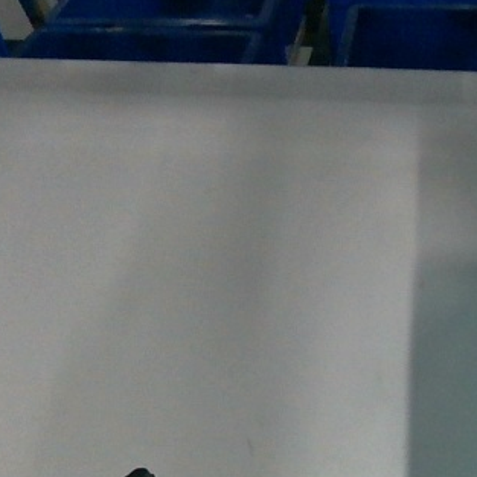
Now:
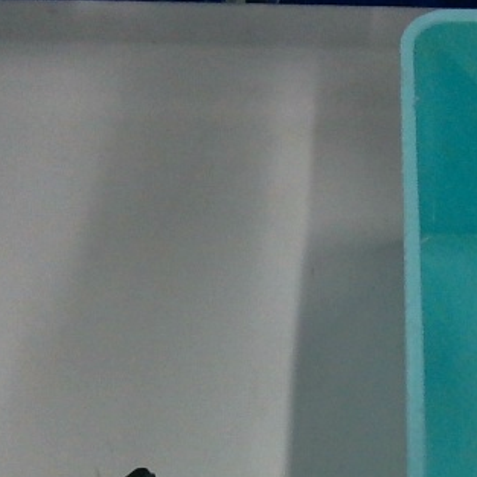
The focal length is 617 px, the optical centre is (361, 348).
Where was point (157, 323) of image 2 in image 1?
[294, 325]
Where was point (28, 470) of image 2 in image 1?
[193, 440]
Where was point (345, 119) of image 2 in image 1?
[443, 162]
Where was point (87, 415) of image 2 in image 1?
[240, 397]
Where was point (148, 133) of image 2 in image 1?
[277, 171]
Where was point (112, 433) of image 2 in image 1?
[262, 412]
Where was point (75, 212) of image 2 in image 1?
[220, 234]
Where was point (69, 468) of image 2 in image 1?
[228, 439]
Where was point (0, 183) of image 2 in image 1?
[156, 210]
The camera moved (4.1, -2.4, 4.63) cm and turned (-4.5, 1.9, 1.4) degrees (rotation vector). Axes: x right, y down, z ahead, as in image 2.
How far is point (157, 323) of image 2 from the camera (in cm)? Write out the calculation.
Same point in image 1: (294, 325)
Lens distortion: small
With the camera's turn undone = (294, 325) rotated by (4.5, -1.9, -1.4) degrees = (272, 278)
Disparity in x = 272 - 157 = 115 px
Pixels from centre = 272 - 361 = -89 px
Depth = (focal length · move right - pixels from centre · move ahead) / disparity = (617 · 4.1 - (-89) · 4.63) / 115 = (2529.7 - (-412.07)) / 115 = 2941.77 / 115 = 25.6 cm
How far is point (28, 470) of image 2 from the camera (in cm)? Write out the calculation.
Same point in image 1: (193, 440)
Lens distortion: small
With the camera's turn undone = (193, 440) rotated by (4.5, -1.9, -1.4) degrees = (174, 396)
Disparity in x = 174 - 28 = 146 px
Pixels from centre = 174 - 361 = -187 px
Depth = (focal length · move right - pixels from centre · move ahead) / disparity = (617 · 4.1 - (-187) · 4.63) / 146 = (2529.7 - (-865.81)) / 146 = 3395.51 / 146 = 23.3 cm
